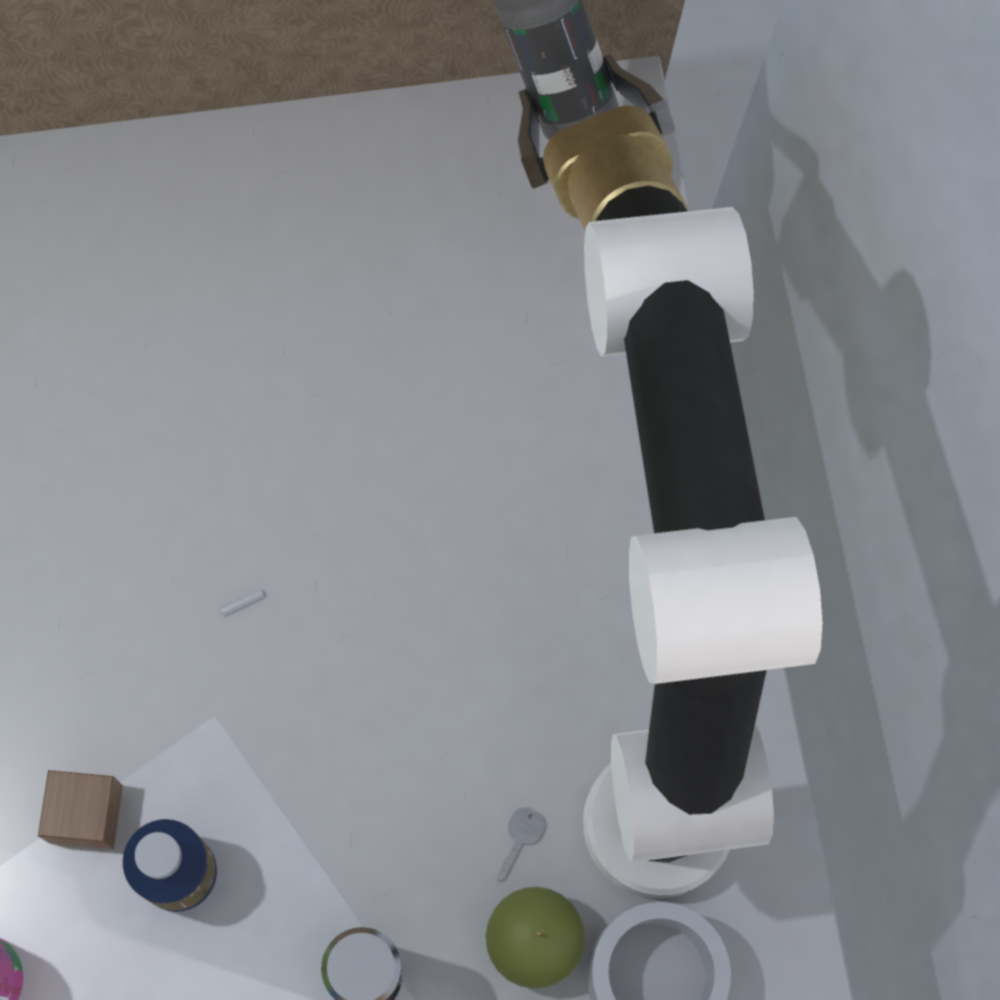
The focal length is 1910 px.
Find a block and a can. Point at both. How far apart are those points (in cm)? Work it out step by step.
Block: pixel (80, 809), depth ≈ 137.2 cm
Can: pixel (362, 966), depth ≈ 126.5 cm
Gap in the image plane ≈ 22.8 cm
Depth gap = 137.2 − 126.5 = 10.7 cm
Total distance = √(gap in the image plane² + depth gap²) = √(22.8² + 10.7²) = 25.2 cm
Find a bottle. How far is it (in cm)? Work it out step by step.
Position in the image: (557, 60)
Opposite edges: (519, 71), (596, 42)
Size in pixels = √((596 − 519)² + (71 − 42)²) = 82 px
Physical size ≈ 6.0 cm
Distance from the camera = focal length × physical size ÷ size in pixels = 1910 × 6.0 ÷ 82 = 139.8 cm
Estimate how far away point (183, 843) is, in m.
1.318
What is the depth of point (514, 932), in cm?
134.6
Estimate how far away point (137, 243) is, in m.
1.552
